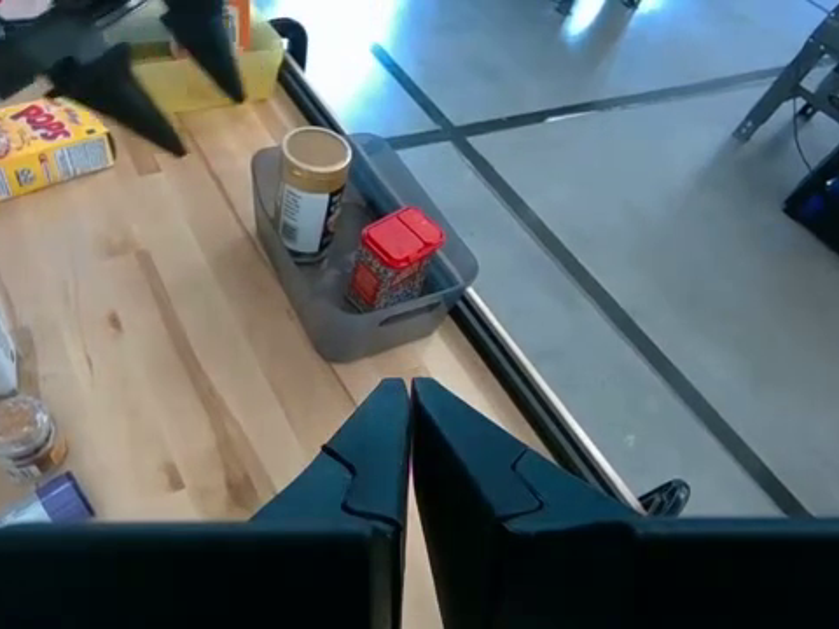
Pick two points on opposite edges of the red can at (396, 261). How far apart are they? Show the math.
Physical size ≈ 6.0 cm
Edges: (360, 245), (425, 275)
Apparent size = √((425 - 360)² + (275 - 245)²) = 72 px
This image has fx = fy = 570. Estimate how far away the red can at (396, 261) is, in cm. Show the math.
Depth = focal length · physical size / apparent size = 570 · 6.0 / 72 = 47.5 cm
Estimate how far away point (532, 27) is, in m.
2.952
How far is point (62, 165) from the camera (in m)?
0.530
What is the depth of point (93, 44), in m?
0.287
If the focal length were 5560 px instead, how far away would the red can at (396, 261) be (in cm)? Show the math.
Depth = focal length · physical size / apparent size = 5560 · 6.0 / 72 = 463.3 cm
